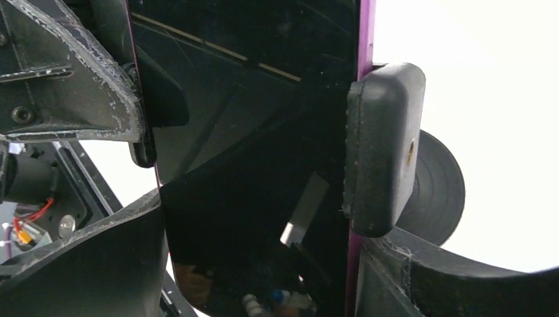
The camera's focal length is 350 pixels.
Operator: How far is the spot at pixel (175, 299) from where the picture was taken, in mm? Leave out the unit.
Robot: 346
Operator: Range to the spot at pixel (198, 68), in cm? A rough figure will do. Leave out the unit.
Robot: 9
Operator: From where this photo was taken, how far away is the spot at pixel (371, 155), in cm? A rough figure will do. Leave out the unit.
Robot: 8
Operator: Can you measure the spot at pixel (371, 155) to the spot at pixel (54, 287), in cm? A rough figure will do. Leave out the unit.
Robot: 7
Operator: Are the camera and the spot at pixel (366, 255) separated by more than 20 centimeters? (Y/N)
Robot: N
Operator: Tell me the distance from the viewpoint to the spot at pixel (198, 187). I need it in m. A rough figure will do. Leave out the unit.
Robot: 0.11
